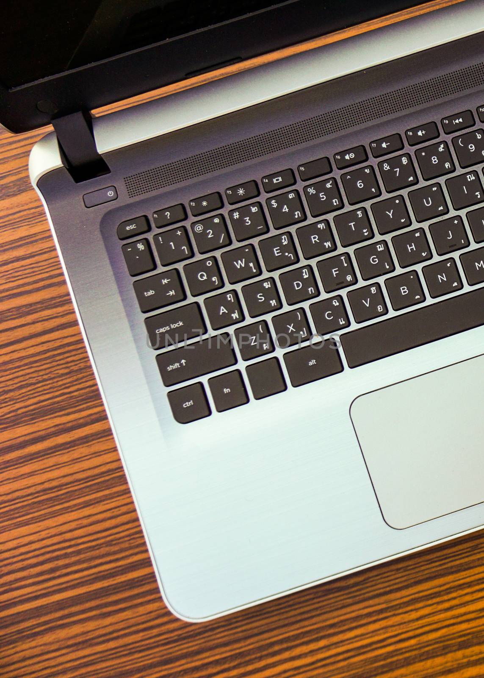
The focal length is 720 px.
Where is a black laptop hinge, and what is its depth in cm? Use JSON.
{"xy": [79, 146], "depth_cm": 34.4}
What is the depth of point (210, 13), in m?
0.33
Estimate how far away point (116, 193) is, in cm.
34.8
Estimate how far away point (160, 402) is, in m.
0.34
